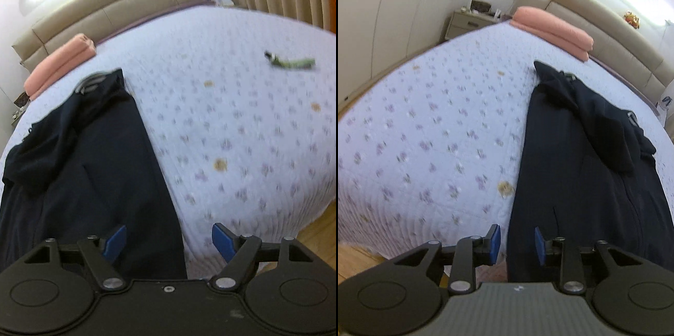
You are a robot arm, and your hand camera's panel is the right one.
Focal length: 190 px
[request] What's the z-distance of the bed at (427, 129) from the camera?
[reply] 25.7 centimetres
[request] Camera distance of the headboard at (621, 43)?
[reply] 147.0 centimetres
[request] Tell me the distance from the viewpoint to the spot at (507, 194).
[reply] 24.8 centimetres
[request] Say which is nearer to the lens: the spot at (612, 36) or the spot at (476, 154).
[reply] the spot at (476, 154)
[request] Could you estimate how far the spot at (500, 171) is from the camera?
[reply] 26.6 centimetres
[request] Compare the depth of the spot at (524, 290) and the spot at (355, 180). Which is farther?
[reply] the spot at (355, 180)
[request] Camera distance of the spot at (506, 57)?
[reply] 55.9 centimetres
